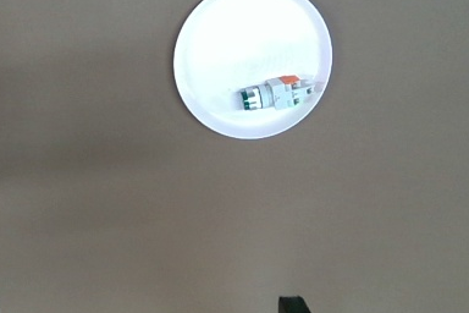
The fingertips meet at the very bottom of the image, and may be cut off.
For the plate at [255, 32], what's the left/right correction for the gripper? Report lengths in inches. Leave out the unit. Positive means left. -4.5
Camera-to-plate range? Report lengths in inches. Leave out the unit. 21.8
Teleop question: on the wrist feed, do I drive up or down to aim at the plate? up
